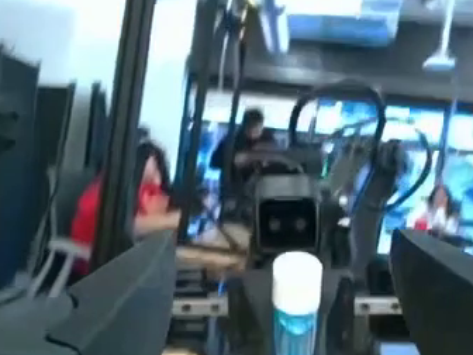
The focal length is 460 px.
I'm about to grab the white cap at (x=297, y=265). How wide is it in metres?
0.023 meters
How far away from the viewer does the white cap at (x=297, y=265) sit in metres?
0.213 meters
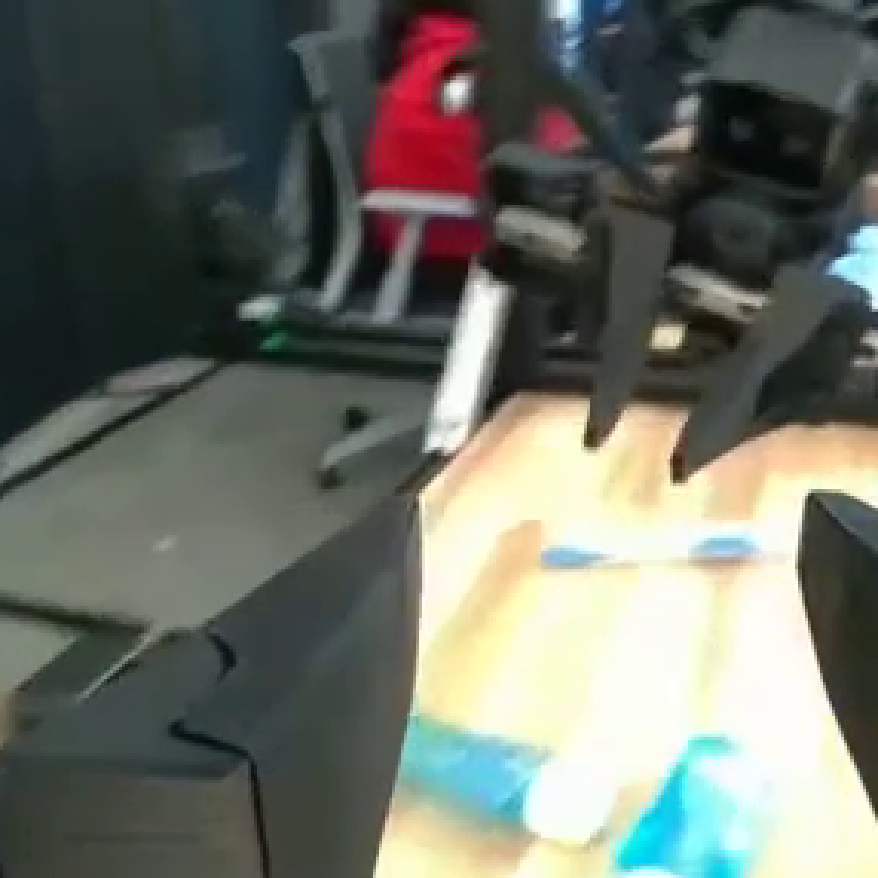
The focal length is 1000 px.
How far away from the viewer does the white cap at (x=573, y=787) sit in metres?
0.329 meters
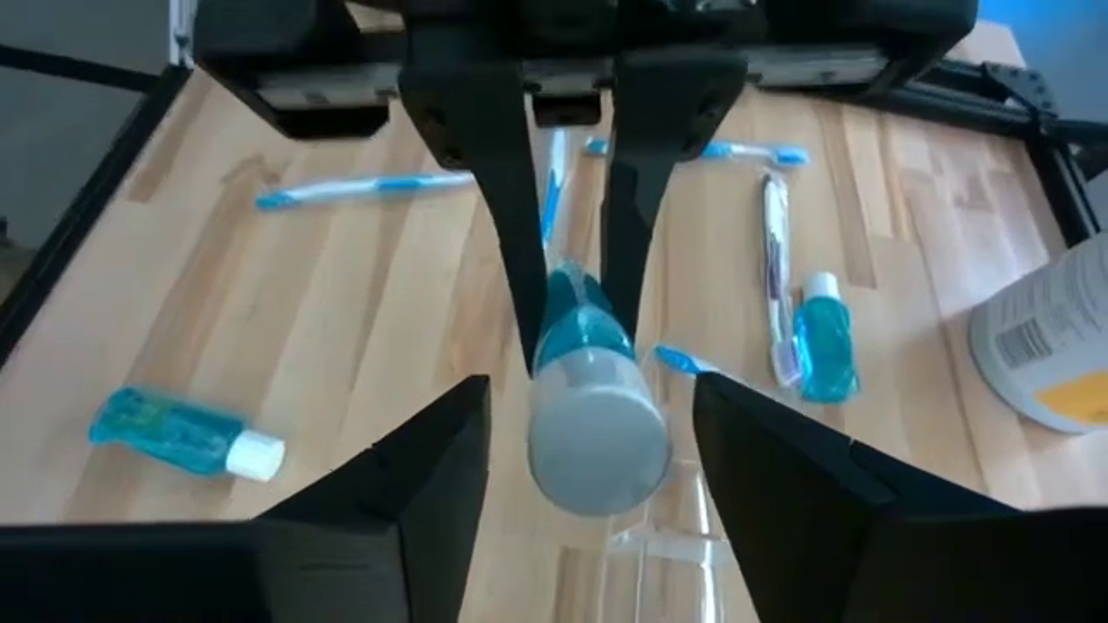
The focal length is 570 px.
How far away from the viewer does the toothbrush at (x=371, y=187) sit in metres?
0.394 meters
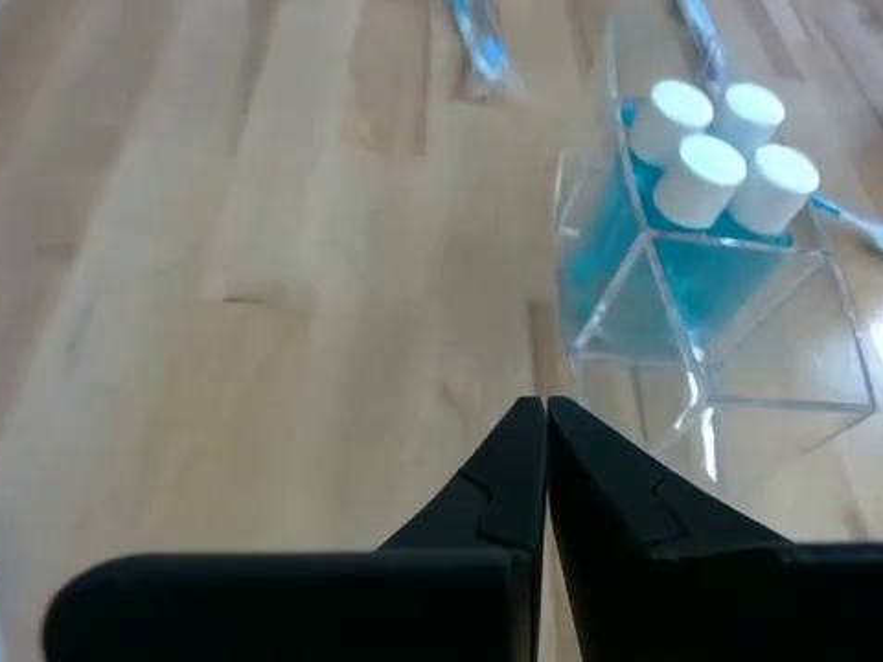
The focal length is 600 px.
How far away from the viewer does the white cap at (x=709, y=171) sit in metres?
0.180 meters
